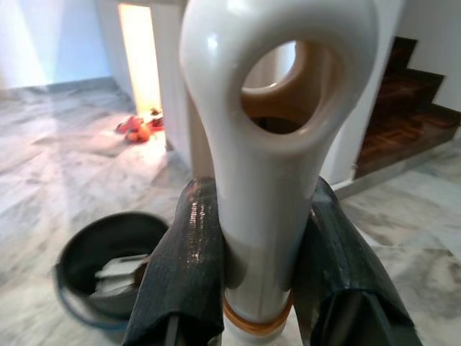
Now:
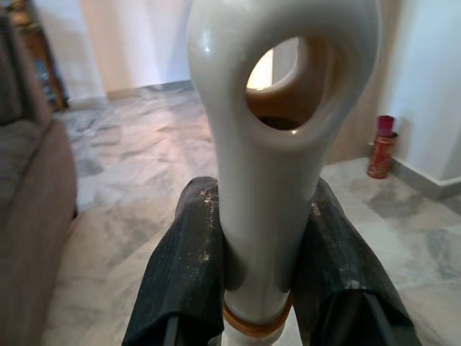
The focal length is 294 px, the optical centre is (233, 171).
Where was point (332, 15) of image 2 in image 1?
on the gripper
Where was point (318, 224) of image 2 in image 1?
on the gripper
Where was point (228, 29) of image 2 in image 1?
moved
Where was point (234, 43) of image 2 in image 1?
moved
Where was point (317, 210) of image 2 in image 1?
on the gripper
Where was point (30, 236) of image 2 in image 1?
out of view
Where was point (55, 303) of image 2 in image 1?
out of view
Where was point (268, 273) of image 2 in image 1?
on the gripper
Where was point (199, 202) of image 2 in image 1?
on the gripper
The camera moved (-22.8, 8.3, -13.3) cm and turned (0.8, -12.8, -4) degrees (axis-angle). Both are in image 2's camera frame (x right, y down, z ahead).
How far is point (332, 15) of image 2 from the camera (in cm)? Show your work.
Same point in image 1: it moves with the camera, so can't triangulate
Estimated depth ≈ 5.8 cm
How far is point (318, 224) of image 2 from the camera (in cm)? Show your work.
Same point in image 1: it moves with the camera, so can't triangulate
Estimated depth ≈ 6.8 cm
